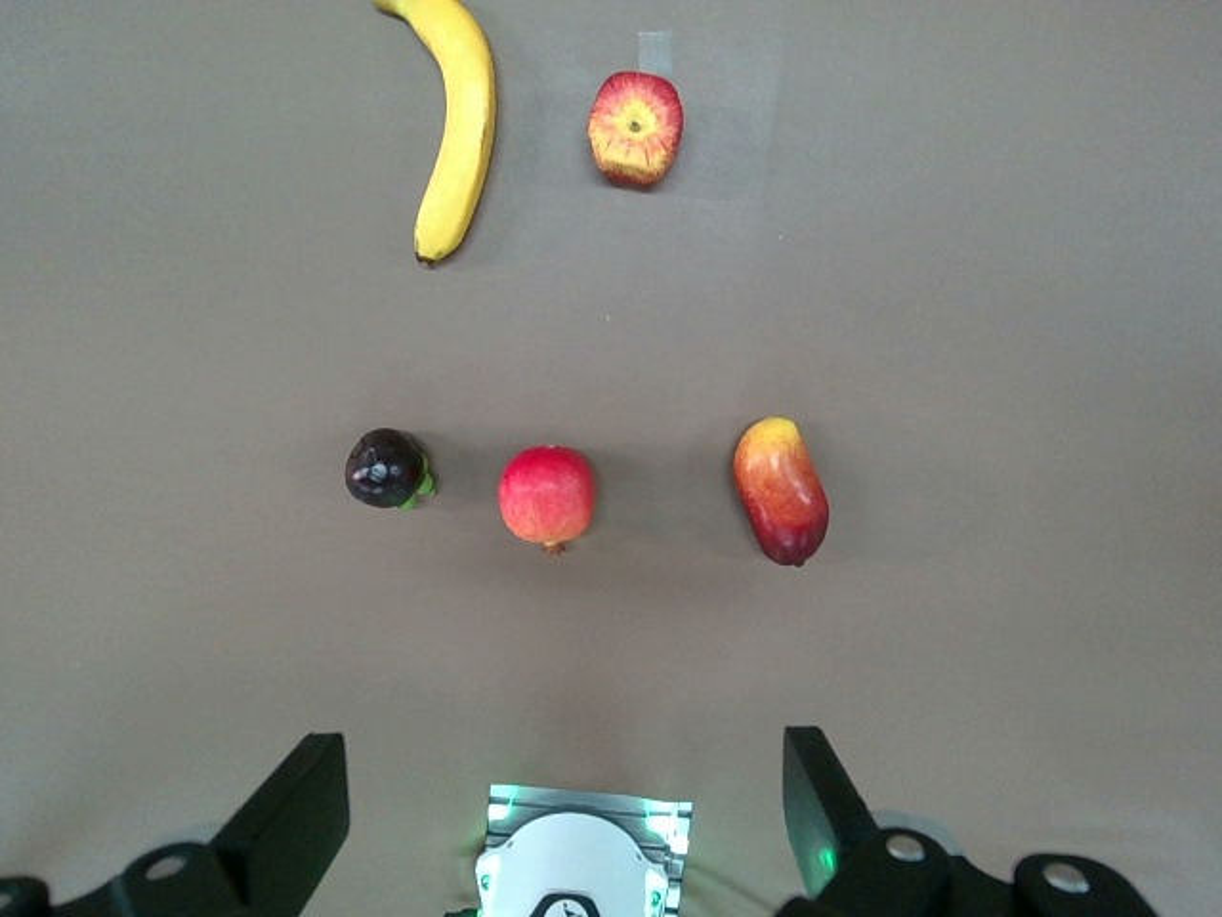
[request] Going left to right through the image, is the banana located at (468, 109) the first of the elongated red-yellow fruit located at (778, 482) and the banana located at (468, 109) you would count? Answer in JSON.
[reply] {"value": "yes"}
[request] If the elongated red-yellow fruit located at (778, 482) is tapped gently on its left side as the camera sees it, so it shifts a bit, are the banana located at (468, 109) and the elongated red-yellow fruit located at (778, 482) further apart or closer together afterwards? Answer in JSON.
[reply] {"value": "further apart"}
